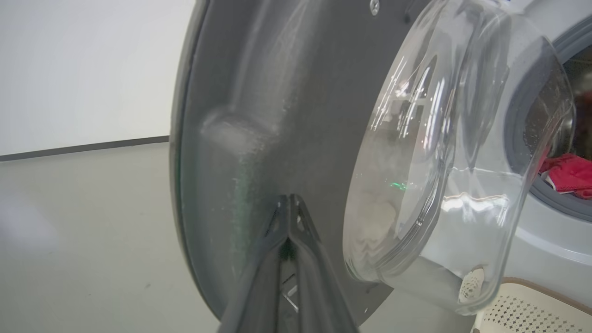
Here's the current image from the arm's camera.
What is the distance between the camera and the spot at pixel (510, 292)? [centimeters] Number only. 41.4
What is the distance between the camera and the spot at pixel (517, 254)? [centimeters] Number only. 40.9
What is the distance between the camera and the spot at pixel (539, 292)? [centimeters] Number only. 38.9
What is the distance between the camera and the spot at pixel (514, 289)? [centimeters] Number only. 41.2
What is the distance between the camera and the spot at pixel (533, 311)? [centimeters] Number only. 39.0
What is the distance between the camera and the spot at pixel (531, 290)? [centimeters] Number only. 39.7
